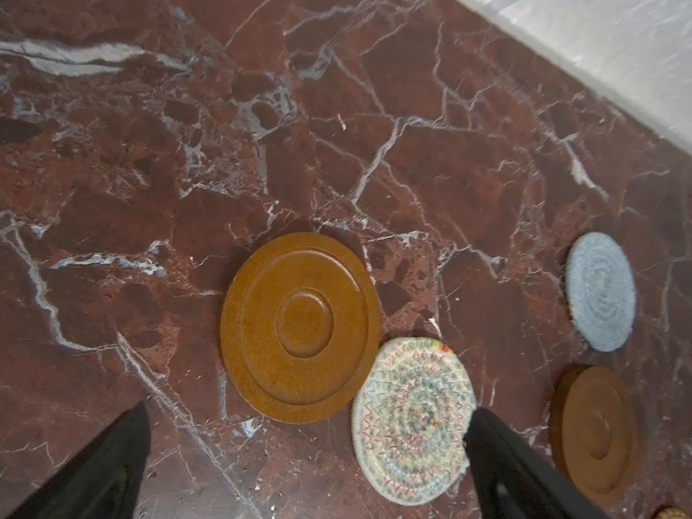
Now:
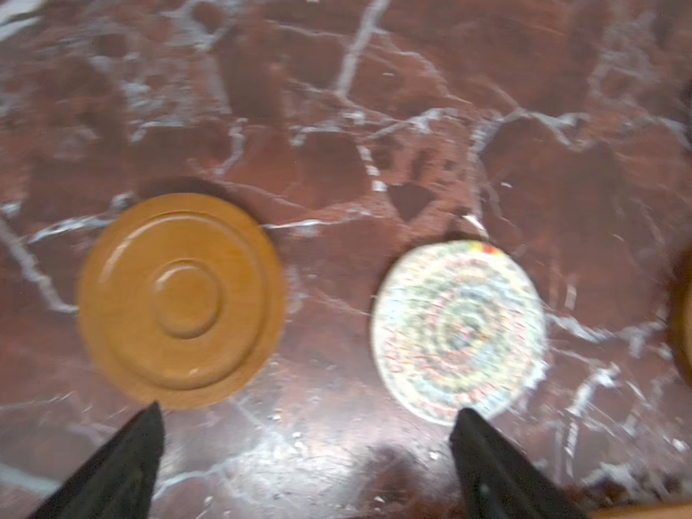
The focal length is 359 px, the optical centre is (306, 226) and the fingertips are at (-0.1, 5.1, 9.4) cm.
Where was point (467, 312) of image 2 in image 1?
[426, 399]
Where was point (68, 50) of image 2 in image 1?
[141, 103]
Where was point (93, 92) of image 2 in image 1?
[154, 144]
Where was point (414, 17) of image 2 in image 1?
[409, 161]
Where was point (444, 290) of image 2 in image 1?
[412, 378]
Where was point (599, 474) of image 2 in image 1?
out of view
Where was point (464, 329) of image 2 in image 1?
[423, 414]
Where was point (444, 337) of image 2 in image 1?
[408, 420]
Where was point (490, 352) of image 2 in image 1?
[439, 437]
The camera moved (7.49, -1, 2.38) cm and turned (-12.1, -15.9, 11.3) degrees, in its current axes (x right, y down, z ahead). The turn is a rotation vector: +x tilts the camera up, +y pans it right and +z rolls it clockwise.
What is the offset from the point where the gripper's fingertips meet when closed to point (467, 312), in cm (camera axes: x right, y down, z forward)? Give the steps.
In image 1: (426, 399)
Lens distortion: small
Without the rotation = (426, 399) rotated by (12.1, 15.9, -11.3) degrees = (565, 294)
Disparity in x = 565 - 467 = 98 px
Pixels from centre = 565 - 306 = 259 px
Depth = (focal length × move right - pixels from centre × move ahead) / disparity = (359 × 7.49 - 259 × 2.38) / 98 = (2688.91 - 616.42) / 98 = 2072.49 / 98 = 21.1 cm
Right of the camera ≈ 9.5 cm
Down from the camera ≈ 4.7 cm
Offset = (right, down, depth) - fingertips = (9.5, 4.7, 21.1) - (-0.1, 5.1, 9.4) = (9.6, -0.4, 11.7) cm
If I closed now, would that point be between the fingertips? no
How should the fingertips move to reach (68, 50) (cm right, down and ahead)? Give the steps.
In image 1: (141, 103)
Lens distortion: small
Without the rotation = (141, 103) rotated by (12.1, 15.9, -11.3) degrees = (214, 54)
Disparity in x = 214 - 68 = 146 px
Pixels from centre = 214 - 306 = -92 px
Depth = (focal length × move right - pixels from centre × move ahead) / disparity = (359 × 7.49 - (-92) × 2.38) / 146 = (2688.91 - (-218.96)) / 146 = 2907.87 / 146 = 19.9 cm
Right of the camera ≈ -13.3 cm
Down from the camera ≈ -9.2 cm
Offset = (right, down, depth) - fingertips = (-13.3, -9.2, 19.9) - (-0.1, 5.1, 9.4) = (-13.2, -14.3, 10.5) cm
If I closed now, would that point be between the fingertips? no
